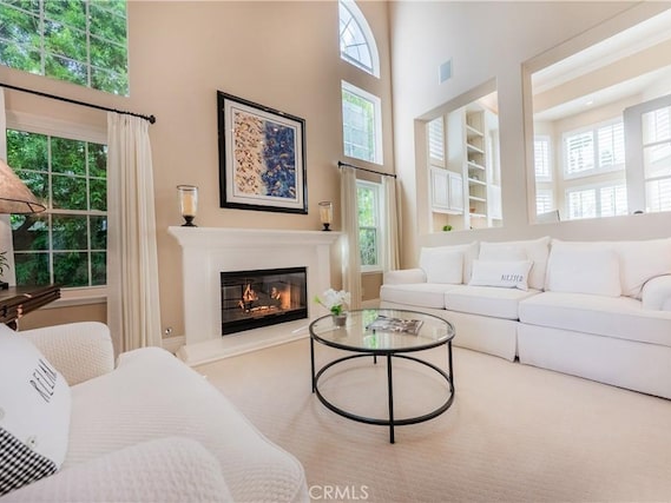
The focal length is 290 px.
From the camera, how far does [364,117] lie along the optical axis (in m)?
4.49

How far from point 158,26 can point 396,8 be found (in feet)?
11.9

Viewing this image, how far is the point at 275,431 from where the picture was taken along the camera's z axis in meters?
1.48

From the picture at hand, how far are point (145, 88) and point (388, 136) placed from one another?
3243 mm

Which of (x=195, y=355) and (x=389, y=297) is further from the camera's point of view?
(x=389, y=297)

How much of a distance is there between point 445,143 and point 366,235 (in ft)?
7.15

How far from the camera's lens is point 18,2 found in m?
2.20

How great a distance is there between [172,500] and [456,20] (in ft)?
16.3

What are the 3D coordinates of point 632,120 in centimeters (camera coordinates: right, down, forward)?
(333, -147, 323)

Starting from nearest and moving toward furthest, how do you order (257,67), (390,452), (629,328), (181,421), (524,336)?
(181,421)
(390,452)
(629,328)
(524,336)
(257,67)

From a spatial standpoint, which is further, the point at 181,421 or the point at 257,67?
the point at 257,67

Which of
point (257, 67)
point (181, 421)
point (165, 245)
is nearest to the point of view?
point (181, 421)

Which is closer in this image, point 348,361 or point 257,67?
point 348,361

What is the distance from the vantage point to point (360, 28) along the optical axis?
176 inches

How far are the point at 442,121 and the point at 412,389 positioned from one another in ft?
14.8

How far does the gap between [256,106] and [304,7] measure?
5.35 feet

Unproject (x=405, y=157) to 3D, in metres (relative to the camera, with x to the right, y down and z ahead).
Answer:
(1.07, -1.46, 4.46)

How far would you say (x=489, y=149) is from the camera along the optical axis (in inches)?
214

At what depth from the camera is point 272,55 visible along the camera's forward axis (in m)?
3.38

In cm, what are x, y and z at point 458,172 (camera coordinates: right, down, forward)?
(205, -132, 483)

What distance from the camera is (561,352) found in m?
2.02

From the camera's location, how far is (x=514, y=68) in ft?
10.3

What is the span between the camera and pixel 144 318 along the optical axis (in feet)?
7.81
